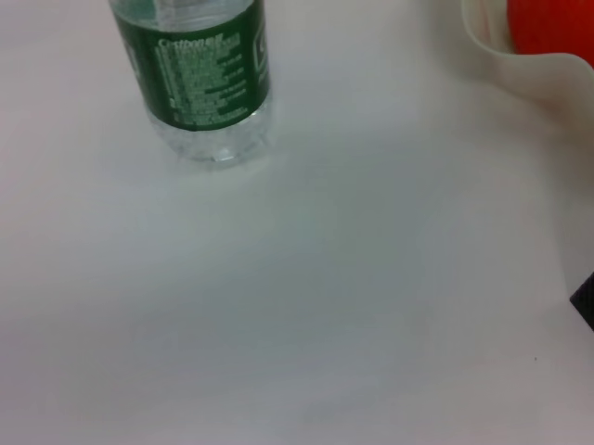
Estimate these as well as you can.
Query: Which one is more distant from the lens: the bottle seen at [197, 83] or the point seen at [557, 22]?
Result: point seen at [557, 22]
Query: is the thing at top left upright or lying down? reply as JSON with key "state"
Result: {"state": "upright"}
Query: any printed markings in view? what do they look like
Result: pale text on a dark green label
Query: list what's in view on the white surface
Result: clear bottle, cream dish-like item, red object, black item at the right edge
